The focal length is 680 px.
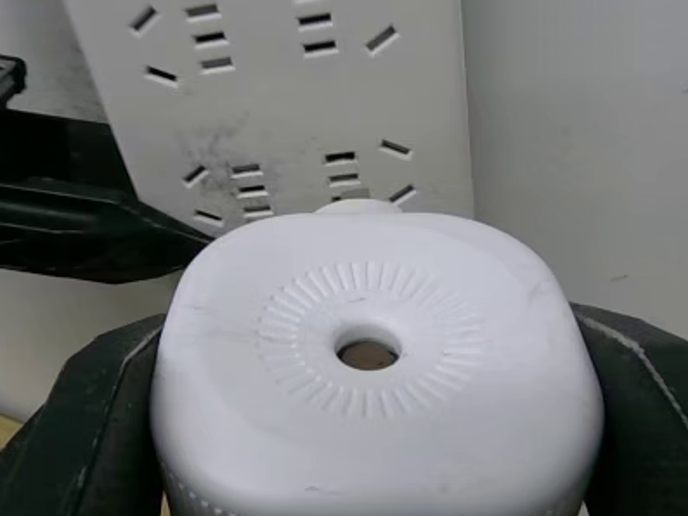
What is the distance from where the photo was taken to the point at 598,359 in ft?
0.287

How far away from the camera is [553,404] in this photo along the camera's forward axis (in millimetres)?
78

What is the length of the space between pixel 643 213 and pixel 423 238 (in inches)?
4.83

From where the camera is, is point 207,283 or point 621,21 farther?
point 621,21

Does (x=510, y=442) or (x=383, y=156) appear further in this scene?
(x=383, y=156)

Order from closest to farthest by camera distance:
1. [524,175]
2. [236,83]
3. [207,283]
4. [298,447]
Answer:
[298,447]
[207,283]
[236,83]
[524,175]

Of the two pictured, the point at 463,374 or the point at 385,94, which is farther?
the point at 385,94

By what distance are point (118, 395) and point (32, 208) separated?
0.108 m

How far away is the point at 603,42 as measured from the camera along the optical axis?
173 mm

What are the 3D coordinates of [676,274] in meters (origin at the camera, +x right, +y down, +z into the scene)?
(0.101, 0.005, 0.210)

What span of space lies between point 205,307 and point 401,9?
82 millimetres

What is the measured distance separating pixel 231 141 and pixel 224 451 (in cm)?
10.1

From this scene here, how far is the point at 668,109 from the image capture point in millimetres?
179

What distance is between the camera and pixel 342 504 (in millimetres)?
69

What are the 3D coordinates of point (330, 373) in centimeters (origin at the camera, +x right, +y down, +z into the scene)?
(-0.2, 1.4, 8.3)

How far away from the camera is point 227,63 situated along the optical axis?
148 millimetres

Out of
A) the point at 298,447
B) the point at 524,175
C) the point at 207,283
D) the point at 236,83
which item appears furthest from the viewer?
the point at 524,175

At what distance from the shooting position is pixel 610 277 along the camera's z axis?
218 millimetres

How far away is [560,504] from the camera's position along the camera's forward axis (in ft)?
0.242

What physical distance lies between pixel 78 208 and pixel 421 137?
0.085 m

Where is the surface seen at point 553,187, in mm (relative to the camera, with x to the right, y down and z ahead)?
(61, -21, 203)

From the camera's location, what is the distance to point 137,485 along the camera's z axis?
0.077 metres

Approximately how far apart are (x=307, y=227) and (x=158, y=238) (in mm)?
73
